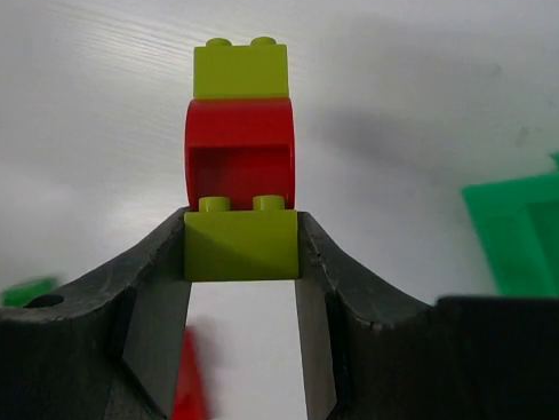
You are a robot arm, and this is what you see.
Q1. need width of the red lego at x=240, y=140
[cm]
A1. My estimate is 3.3cm.

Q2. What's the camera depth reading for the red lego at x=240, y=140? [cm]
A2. 13.3cm.

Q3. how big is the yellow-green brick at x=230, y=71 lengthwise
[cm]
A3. Looks like 3.1cm.

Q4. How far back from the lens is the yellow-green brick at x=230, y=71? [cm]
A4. 14.8cm, roughly.

